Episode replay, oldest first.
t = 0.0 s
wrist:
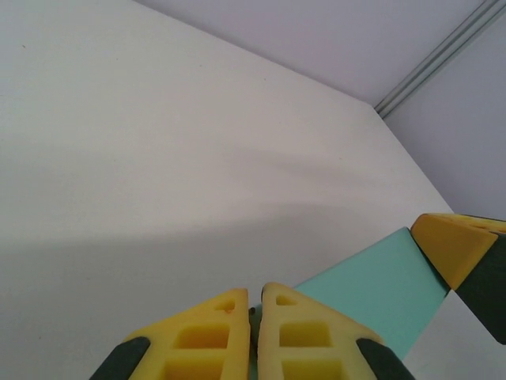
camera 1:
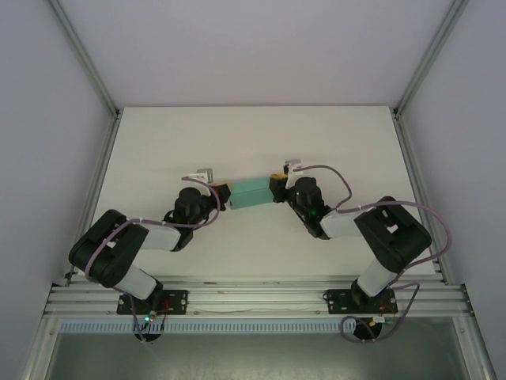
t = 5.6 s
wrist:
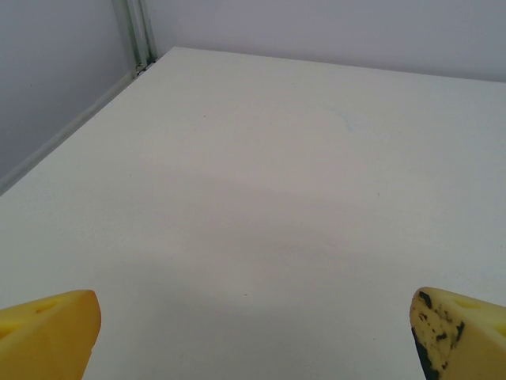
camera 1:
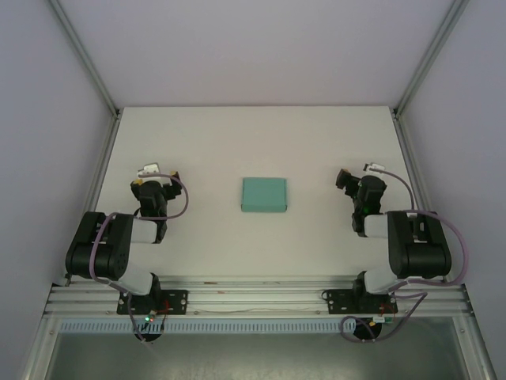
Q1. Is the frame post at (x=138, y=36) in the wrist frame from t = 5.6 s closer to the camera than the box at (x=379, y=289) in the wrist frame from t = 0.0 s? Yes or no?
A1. No.

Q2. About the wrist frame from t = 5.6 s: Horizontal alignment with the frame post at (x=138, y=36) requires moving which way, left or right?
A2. Left.

